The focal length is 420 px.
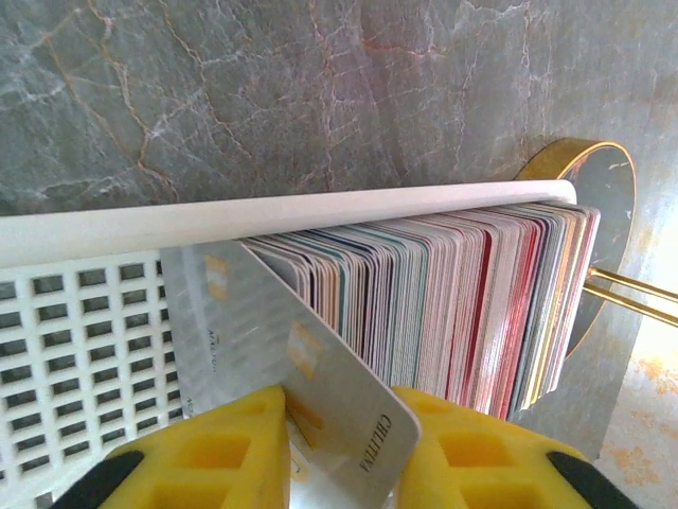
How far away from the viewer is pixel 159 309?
12.0 cm

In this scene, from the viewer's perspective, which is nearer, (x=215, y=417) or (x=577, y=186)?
(x=215, y=417)

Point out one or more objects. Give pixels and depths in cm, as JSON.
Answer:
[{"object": "tilted silver credit card", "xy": [339, 386], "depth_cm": 7.6}]

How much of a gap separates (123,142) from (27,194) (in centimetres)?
2.5

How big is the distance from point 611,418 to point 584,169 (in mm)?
452

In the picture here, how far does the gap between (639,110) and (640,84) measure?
0.065 feet

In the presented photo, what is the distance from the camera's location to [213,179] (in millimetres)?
121

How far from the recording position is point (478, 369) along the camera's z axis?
0.444 feet

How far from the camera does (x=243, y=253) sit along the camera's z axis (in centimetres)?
8.5

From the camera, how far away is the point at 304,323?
7.9 cm

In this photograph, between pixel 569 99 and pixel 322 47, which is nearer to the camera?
pixel 322 47

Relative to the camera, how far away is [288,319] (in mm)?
82

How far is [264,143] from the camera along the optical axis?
0.417ft

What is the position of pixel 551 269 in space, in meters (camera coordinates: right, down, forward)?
(0.074, 0.007, 0.146)

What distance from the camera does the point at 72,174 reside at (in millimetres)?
100

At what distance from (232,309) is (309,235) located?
25 mm

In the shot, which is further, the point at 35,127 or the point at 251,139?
the point at 251,139

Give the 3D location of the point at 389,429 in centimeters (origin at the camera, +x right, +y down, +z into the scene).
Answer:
(0.8, 3.0, 7.0)
